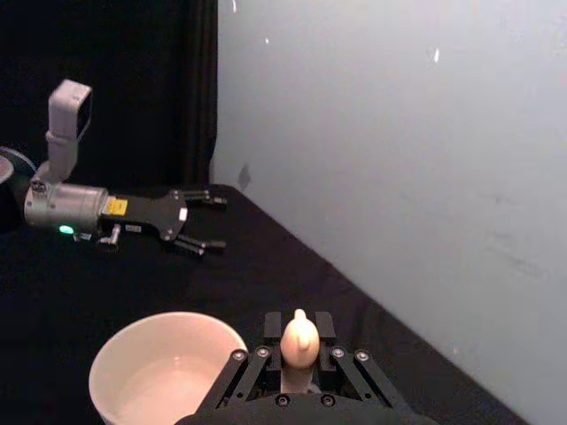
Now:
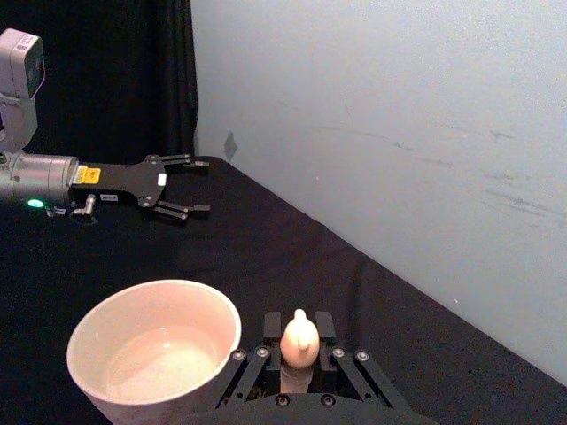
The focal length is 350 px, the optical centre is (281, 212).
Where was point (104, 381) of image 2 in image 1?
[119, 404]
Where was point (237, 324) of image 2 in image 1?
hidden
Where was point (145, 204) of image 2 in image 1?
[166, 237]
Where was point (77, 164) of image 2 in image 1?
[106, 194]
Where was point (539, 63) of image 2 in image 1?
[537, 136]
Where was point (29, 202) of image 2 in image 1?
[60, 228]
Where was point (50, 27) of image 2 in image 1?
[87, 59]
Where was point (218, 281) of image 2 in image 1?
[228, 315]
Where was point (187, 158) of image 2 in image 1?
[206, 194]
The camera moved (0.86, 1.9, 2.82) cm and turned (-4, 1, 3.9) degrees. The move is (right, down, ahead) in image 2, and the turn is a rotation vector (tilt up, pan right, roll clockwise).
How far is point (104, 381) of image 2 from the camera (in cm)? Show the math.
Same point in image 1: (119, 404)
Lens distortion: small
Without the rotation = (119, 404) rotated by (4, -1, -3.9) degrees = (130, 385)
Disparity in x = 130 - 104 = 26 px
Pixels from centre = 130 - 281 = -151 px
Depth = (focal length * move right - pixels from centre * move ahead) / disparity = (350 * 0.86 - (-151) * 2.82) / 26 = (301 - (-425.82)) / 26 = 726.82 / 26 = 28.0 cm
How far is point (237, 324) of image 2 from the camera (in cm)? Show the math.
Same point in image 1: hidden, so can't triangulate
Depth by eye ~ 29.0 cm
